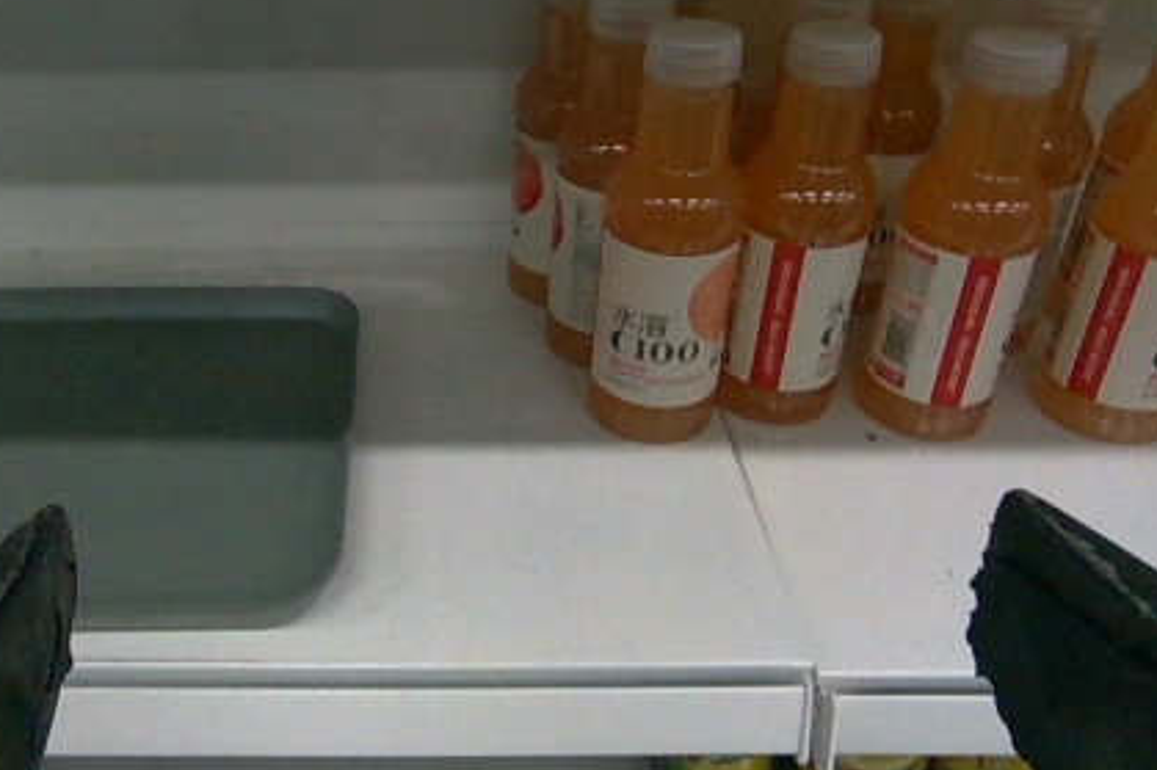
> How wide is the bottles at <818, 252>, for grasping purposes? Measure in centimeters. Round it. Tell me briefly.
From the image, the width of the bottles at <818, 252> is estimated at 6 cm.
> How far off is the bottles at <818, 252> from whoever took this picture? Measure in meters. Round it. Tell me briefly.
The bottles at <818, 252> lies at roughly 0.50 m from the camera.
